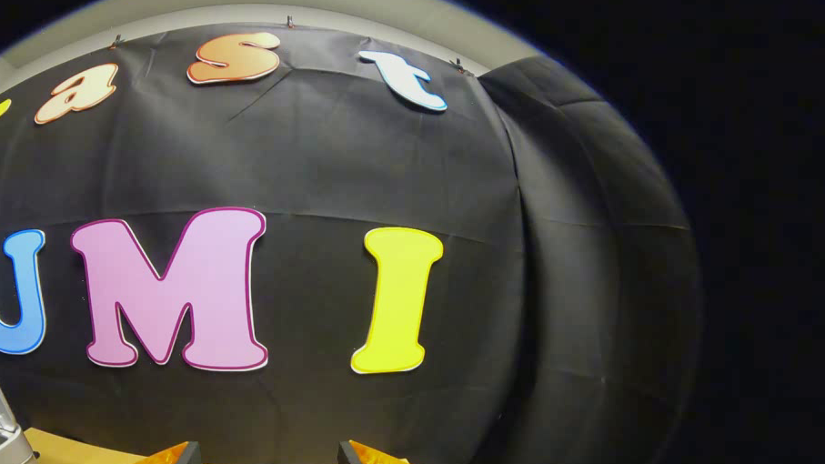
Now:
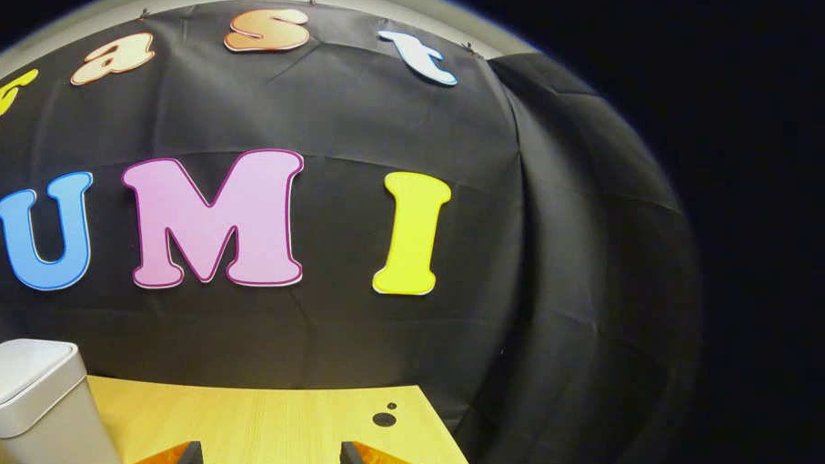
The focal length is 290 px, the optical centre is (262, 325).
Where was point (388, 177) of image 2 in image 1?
[369, 235]
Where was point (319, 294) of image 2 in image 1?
[289, 378]
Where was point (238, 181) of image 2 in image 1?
[191, 249]
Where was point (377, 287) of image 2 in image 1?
[357, 367]
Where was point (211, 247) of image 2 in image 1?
[164, 326]
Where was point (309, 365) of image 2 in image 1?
[281, 447]
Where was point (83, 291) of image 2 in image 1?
[42, 359]
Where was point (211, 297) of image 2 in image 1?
[169, 378]
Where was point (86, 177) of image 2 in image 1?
[39, 237]
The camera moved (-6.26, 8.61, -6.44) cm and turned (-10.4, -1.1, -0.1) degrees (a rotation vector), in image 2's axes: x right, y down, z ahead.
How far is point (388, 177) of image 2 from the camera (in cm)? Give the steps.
Same point in image 1: (369, 235)
Lens distortion: too large to triangulate
Depth by eye ≈ 48.3 cm
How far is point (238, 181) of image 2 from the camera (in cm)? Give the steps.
Same point in image 1: (191, 249)
Lens distortion: too large to triangulate
Depth by eye ≈ 48.6 cm
